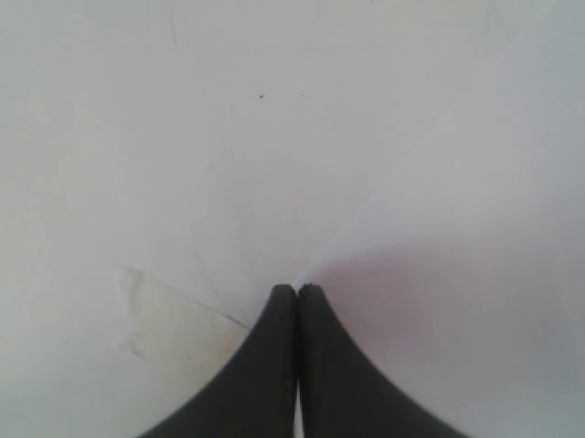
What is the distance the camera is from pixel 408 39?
15.3 cm

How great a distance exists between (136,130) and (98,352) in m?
0.059

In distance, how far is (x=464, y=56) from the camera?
158 millimetres

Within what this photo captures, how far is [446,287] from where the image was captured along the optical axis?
141 mm

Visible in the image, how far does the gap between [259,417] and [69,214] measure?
8.0 centimetres

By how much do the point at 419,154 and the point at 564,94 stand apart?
0.217 ft

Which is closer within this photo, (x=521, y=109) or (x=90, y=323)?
(x=90, y=323)

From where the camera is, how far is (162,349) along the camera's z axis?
117 millimetres

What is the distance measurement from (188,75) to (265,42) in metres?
0.026

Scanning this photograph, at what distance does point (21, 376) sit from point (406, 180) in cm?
11.7

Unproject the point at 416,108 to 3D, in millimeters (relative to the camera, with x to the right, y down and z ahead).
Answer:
(41, -30, 149)

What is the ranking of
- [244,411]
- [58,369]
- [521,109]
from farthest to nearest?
[521,109], [58,369], [244,411]

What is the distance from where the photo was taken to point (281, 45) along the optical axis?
14.1cm

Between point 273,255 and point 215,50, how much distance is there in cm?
6.4

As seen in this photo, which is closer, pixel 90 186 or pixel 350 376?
pixel 350 376

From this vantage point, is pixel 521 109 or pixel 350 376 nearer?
pixel 350 376

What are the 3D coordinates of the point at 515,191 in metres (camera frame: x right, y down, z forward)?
(0.076, -0.003, 0.153)

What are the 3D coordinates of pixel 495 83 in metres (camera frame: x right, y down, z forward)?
(0.072, -0.040, 0.159)

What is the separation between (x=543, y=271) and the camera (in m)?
0.151

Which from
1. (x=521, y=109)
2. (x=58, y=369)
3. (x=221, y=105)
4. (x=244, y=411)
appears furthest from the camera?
(x=521, y=109)

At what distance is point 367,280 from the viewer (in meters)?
0.134

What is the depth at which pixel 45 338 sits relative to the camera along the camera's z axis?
0.364 feet

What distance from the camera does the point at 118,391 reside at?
0.113m
